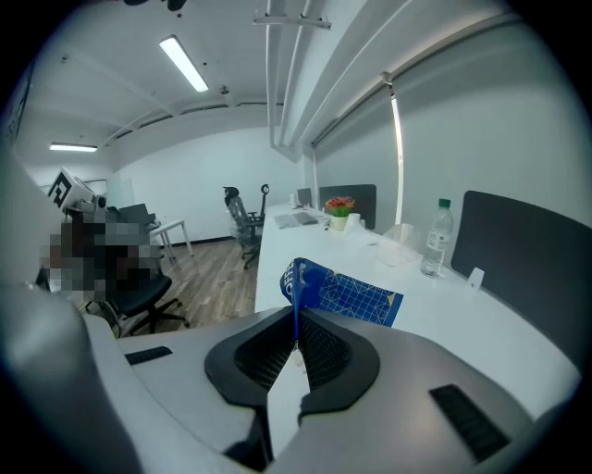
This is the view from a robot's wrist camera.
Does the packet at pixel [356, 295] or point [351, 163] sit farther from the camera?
Point [351, 163]
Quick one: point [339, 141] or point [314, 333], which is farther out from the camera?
Point [339, 141]
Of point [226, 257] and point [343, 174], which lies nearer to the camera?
Point [343, 174]
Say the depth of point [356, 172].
1.18 metres
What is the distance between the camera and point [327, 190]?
1.14 metres
